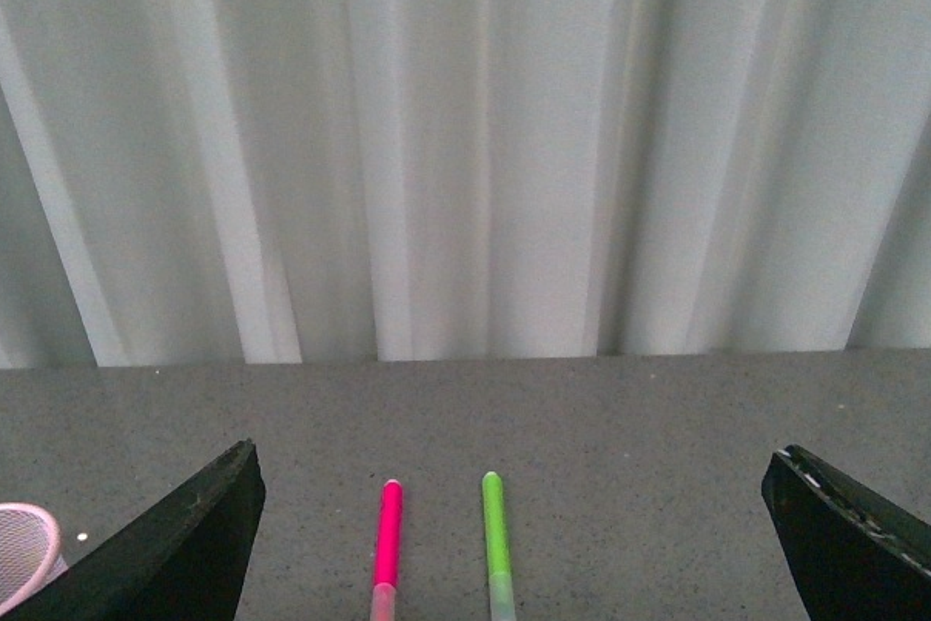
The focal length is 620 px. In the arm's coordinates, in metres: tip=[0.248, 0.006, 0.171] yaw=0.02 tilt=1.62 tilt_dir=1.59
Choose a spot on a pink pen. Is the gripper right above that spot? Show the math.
Pink pen: at (389, 546)
Going straight down, the gripper lands: below the picture
Gap right in the picture: about -0.061 m
Gap up in the picture: about 0.233 m
Picture right, in the arm's axes = (cos(yaw), sin(yaw)) = (cos(0.02), sin(0.02)) = (1.000, 0.020)
Picture up, in the arm's axes = (-sin(yaw), cos(yaw)) = (-0.020, 1.000)
Move = gap right * picture right + gap up * picture up = -0.061 * (1.000, 0.020) + 0.233 * (-0.020, 1.000) = (-0.066, 0.232) m
Goal = tip + move = (0.248, 0.006) + (-0.066, 0.232) = (0.182, 0.238) m
Length of the move = sqrt((-0.066)^2 + 0.232^2) = 0.241 m
Lined up (within 0.02 m)? 0.241 >= 0.02, so no
